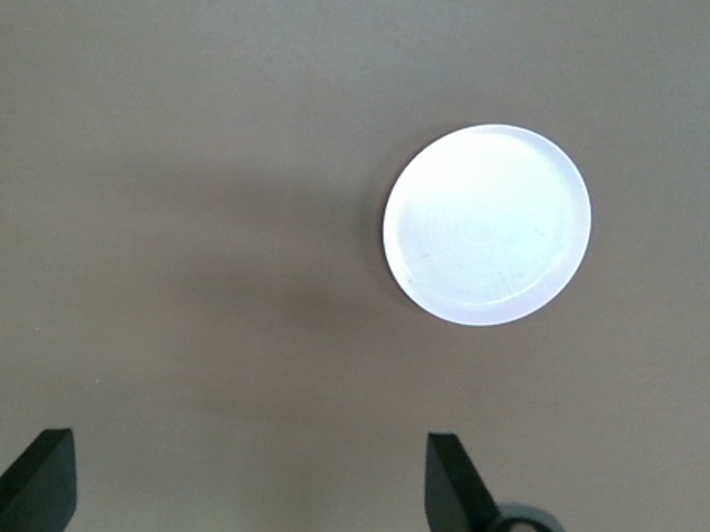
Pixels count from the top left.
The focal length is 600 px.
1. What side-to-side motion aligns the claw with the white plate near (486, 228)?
It's 7.4 inches right.
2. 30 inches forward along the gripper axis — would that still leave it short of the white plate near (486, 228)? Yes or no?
no
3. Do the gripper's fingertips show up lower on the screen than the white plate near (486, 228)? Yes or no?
Yes.
